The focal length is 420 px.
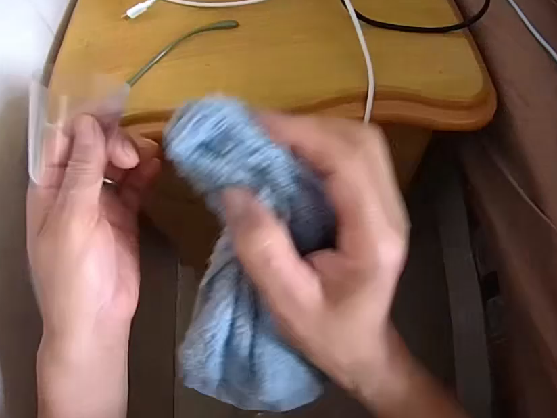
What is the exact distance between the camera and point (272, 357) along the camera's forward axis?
0.226 m

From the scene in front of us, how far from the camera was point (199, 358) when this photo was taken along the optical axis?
23.6cm

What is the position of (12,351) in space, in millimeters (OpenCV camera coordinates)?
(-203, 111, 259)

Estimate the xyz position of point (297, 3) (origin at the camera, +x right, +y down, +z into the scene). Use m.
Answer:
(0.019, -0.180, 0.334)

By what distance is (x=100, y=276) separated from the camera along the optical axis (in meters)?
0.206

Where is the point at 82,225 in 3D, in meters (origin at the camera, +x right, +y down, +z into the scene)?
(-0.102, 0.009, 0.200)

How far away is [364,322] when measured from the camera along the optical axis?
0.197 m

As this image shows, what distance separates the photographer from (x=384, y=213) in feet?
0.615

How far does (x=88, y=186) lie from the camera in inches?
8.28

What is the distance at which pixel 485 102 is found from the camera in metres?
0.293

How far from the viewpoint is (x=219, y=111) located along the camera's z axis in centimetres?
17.7

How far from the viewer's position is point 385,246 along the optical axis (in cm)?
18.6
